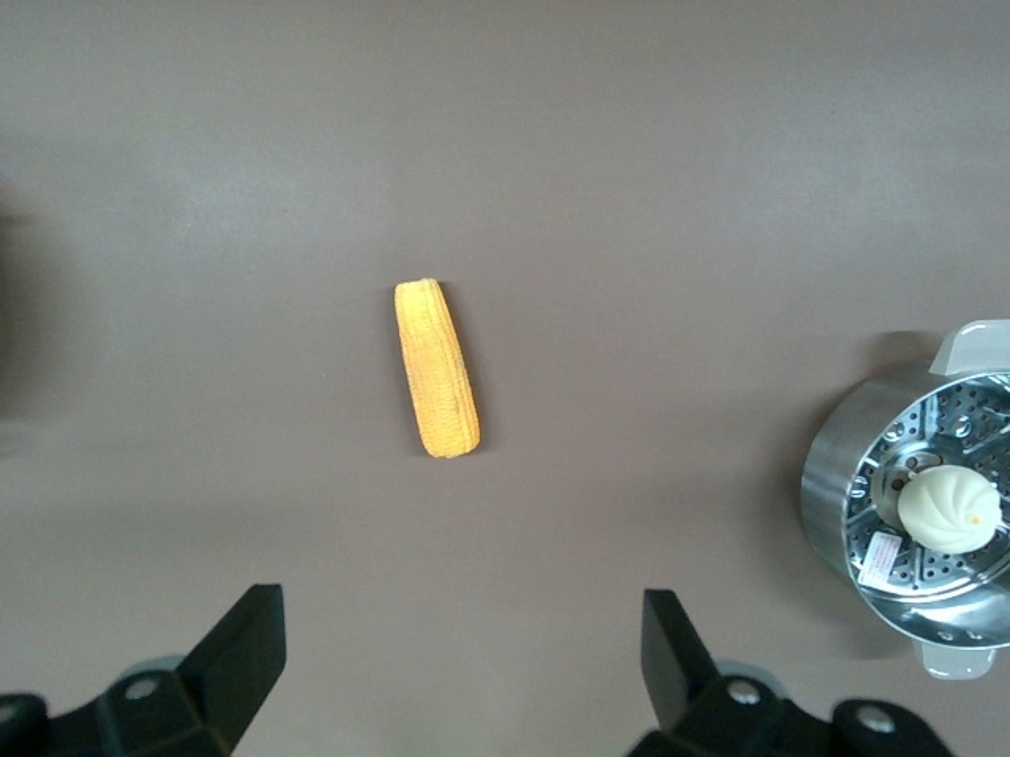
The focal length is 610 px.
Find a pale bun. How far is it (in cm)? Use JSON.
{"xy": [947, 503], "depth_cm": 52.8}
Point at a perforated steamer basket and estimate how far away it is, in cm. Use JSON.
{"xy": [837, 488], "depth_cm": 50.9}
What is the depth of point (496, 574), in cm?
58.1
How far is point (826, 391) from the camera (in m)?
0.554
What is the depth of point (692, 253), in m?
0.534
